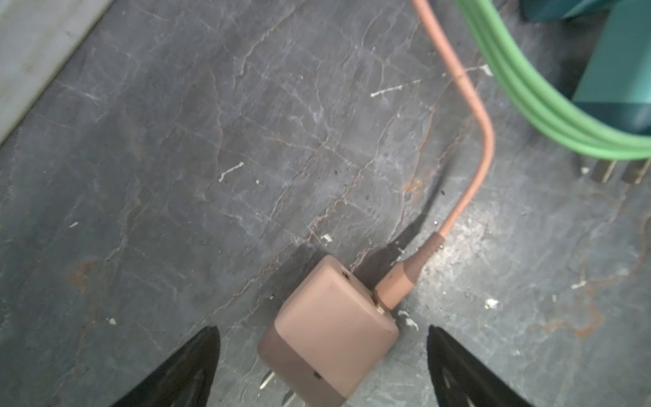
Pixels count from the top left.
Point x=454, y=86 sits 106 mm from the camera.
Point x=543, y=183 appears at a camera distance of 105 mm.
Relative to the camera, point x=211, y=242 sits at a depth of 117 mm.
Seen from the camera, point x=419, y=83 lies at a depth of 107 mm.
